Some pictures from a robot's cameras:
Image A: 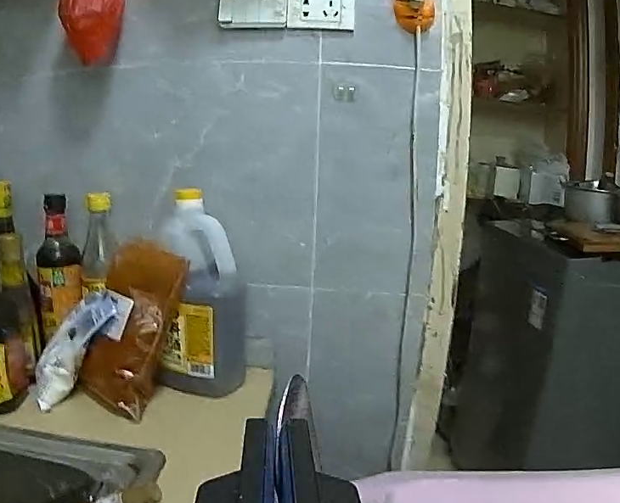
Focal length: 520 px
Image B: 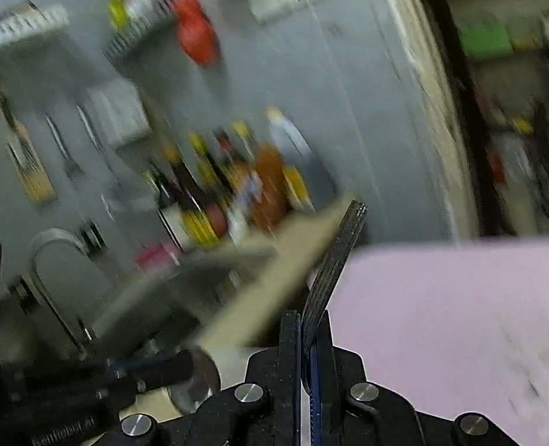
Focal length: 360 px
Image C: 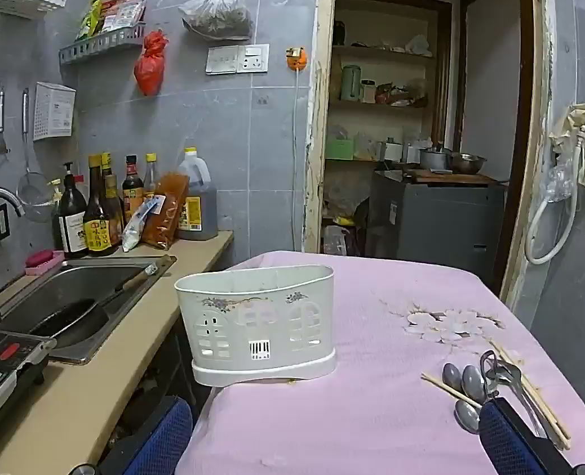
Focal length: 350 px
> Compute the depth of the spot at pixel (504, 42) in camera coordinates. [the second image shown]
About 1291 millimetres.
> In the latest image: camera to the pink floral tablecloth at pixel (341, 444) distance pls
About 292 millimetres.
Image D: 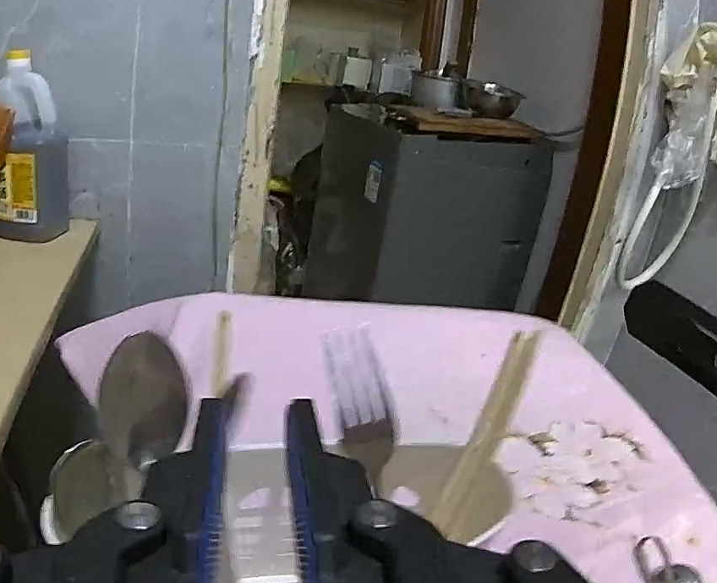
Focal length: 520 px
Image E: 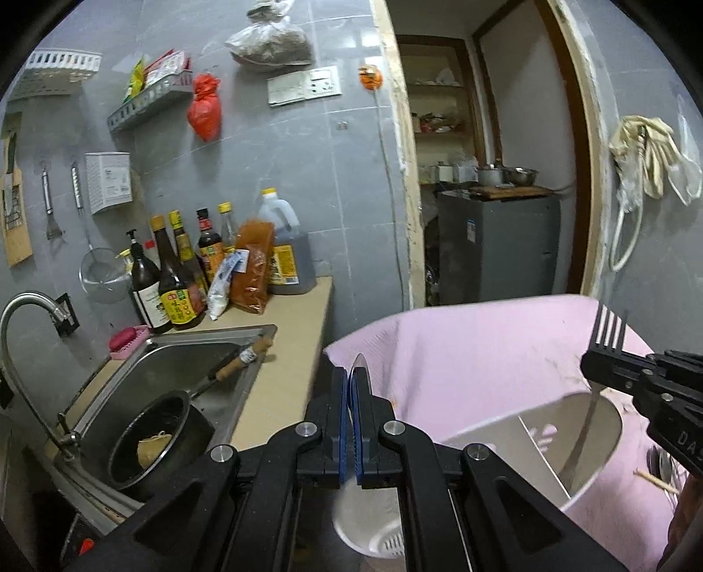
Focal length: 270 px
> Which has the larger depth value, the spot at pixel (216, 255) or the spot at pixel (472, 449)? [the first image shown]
It would be the spot at pixel (472, 449).
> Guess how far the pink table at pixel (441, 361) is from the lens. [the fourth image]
That's 520 millimetres.
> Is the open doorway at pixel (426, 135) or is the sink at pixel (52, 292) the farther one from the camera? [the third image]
Probably the open doorway.
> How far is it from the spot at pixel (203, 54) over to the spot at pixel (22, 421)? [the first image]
My estimate is 511 millimetres.
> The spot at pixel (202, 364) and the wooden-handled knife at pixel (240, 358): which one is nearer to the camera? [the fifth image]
The closer one is the wooden-handled knife at pixel (240, 358).
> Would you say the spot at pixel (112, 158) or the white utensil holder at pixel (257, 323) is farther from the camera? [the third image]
The spot at pixel (112, 158) is farther.
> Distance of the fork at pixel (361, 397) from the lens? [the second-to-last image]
It's 223 millimetres away.
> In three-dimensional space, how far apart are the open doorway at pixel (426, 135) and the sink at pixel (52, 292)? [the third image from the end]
Straight line: 2213 millimetres.
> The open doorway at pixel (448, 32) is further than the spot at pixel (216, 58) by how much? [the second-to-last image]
It's 1208 millimetres farther away.
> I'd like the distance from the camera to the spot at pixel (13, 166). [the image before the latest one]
Looks like 526 millimetres.
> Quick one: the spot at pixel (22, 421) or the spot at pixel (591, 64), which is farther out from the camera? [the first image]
The spot at pixel (591, 64), it's more distant.
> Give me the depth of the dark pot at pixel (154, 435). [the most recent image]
The depth is 369 millimetres.
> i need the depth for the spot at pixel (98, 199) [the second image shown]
Close to 884 millimetres.
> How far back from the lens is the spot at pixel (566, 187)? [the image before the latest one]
Its depth is about 1299 millimetres.
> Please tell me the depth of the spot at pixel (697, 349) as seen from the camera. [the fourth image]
128 millimetres from the camera.
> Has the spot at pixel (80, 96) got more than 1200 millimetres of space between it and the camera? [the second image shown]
no
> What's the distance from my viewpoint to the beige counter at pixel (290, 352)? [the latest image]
I'd estimate 429 millimetres.
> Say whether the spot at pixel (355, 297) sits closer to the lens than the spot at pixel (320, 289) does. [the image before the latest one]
yes
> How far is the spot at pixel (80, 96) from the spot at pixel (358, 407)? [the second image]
Estimated: 1026 millimetres.
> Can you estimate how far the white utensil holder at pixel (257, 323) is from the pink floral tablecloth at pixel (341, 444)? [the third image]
Around 159 millimetres.
